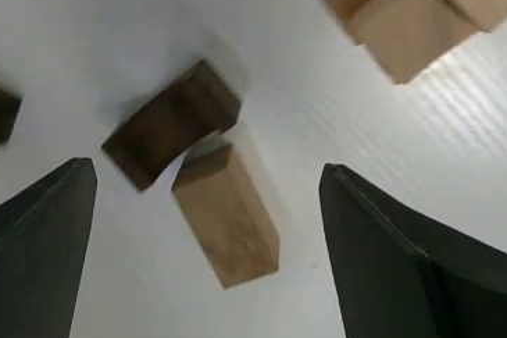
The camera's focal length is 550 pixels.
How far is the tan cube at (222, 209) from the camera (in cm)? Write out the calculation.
Physical span ≈ 6.4 cm
Edges: (197, 157), (257, 278)
Span in the image = sqrt((257 - 197)^2 + (278 - 157)^2) = 135 px
Distance = focal length * physical span / span in the image = 550 * 6.4 / 135 = 26.1 cm
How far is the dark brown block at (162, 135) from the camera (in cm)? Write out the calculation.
Physical span ≈ 6.2 cm
Edges: (121, 169), (227, 84)
Span in the image = sqrt((227 - 121)^2 + (169 - 84)^2) = 136 px
Distance = focal length * physical span / span in the image = 550 * 6.2 / 136 = 25.1 cm
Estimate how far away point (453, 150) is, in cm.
25.9
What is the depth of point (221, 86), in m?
0.257
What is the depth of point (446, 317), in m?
0.071
